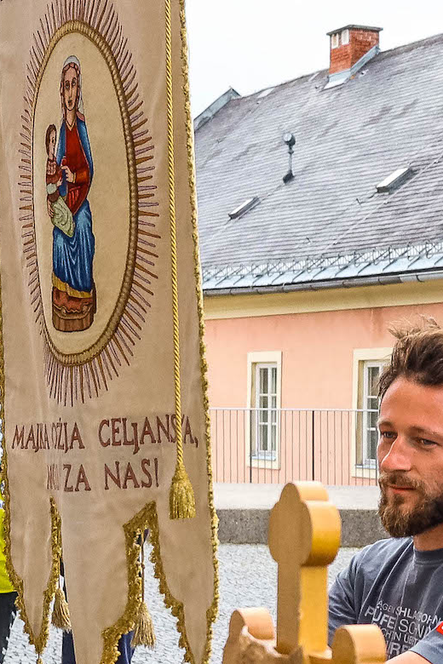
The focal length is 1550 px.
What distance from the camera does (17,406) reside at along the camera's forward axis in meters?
3.16

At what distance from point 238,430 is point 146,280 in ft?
82.6

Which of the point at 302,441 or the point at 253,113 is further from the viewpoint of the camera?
the point at 253,113

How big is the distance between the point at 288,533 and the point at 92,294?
97 cm

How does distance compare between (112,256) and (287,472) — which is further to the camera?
(287,472)

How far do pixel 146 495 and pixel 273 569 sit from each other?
13.7m

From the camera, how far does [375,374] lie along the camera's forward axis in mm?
25800

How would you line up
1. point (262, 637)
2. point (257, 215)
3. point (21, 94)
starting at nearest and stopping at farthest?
point (262, 637)
point (21, 94)
point (257, 215)

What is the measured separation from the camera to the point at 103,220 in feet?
9.08

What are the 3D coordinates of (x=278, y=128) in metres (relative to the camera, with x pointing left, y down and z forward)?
(-1.27, -4.56, 35.29)

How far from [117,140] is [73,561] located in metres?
0.77

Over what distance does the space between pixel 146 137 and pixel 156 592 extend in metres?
13.3

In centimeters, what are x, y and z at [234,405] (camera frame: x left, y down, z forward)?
(-25, 140, 2962)

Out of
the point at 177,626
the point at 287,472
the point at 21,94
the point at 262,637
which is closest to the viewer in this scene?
the point at 262,637

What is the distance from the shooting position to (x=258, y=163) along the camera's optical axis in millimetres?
34324

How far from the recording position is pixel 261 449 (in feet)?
90.3

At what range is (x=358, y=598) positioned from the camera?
258cm

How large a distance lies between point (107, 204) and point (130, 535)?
1.90 feet

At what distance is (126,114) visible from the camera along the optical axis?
2698 millimetres

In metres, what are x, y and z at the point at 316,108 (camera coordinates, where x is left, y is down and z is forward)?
(-2.08, -4.87, 34.42)

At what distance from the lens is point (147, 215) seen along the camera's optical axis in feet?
8.65

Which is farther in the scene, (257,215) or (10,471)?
(257,215)

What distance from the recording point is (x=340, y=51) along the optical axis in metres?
35.1
